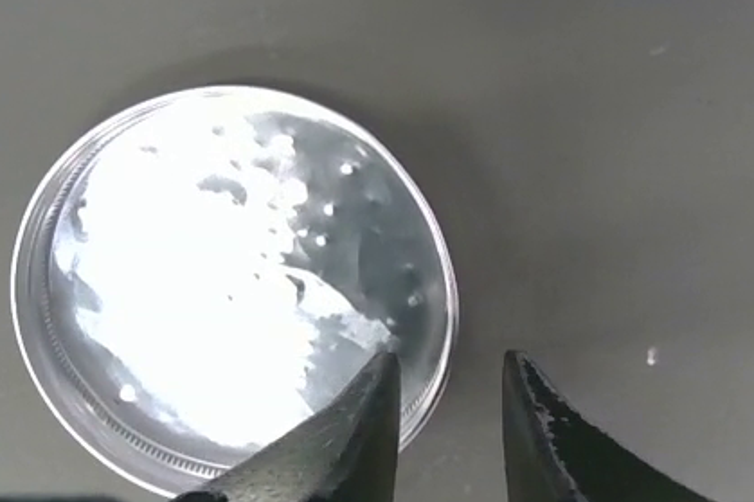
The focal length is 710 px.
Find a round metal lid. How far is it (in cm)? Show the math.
Location: (227, 247)
Edges: (17, 326), (441, 237)
Size in pixels = √((441 - 17)² + (326 - 237)²) = 433 px
Physical size ≈ 8.9 cm
Distance from the camera = focal length × physical size / size in pixels = 710 × 8.9 / 433 = 14.6 cm
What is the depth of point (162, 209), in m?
0.138
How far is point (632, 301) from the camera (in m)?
0.157
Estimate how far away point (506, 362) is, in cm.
14.3
